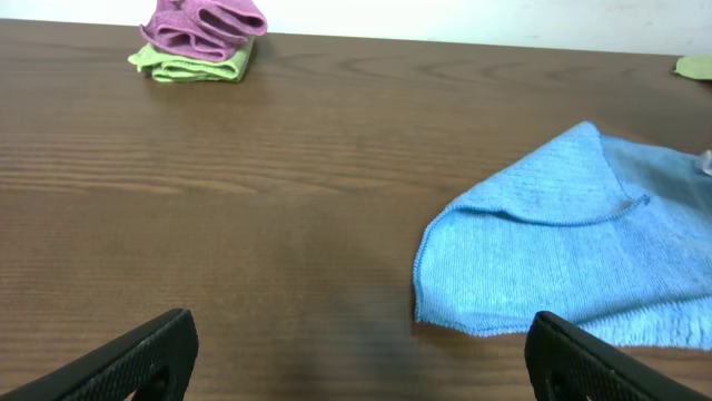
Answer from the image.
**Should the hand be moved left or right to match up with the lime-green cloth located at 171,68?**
left

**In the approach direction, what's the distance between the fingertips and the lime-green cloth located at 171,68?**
37 cm

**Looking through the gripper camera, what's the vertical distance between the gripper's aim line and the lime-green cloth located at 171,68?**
up 3 cm

